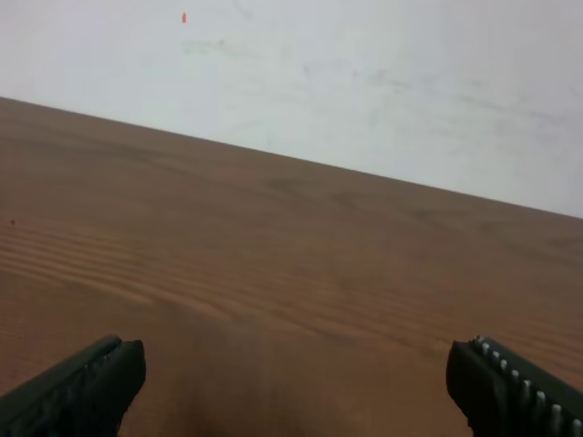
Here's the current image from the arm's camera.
Compute the depth of the wall near <394, 85> in camera coordinates. Roughly is fine.
55 centimeters
Compute the depth of the spot at <221, 200> in camera coordinates. Roughly is fine.
47 centimeters
Compute the depth of the spot at <97, 58> in camera coordinates. Roughly is fine.
57 centimeters
Compute the depth of the spot at <188, 322> in camera coordinates. Roughly is fine.
31 centimeters
